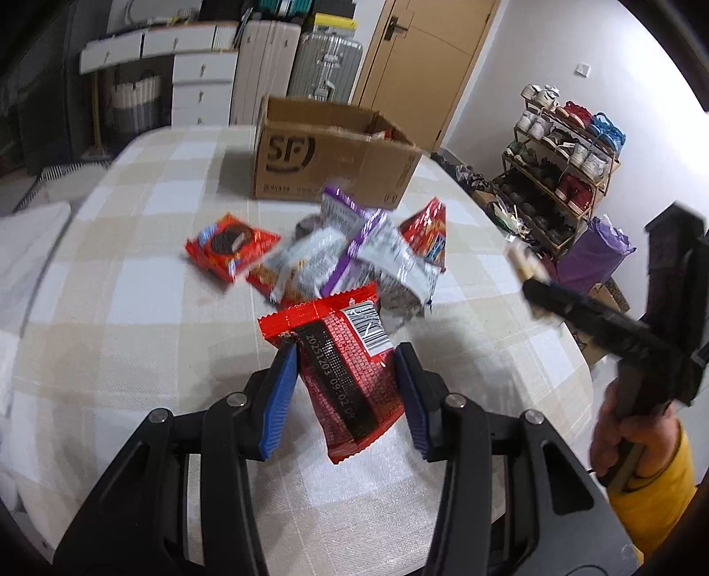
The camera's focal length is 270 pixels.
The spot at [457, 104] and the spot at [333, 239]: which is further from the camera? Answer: spot at [457, 104]
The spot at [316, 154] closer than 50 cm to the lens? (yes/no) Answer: yes
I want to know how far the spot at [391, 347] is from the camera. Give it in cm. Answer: 12
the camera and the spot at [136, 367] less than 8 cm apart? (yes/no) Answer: no
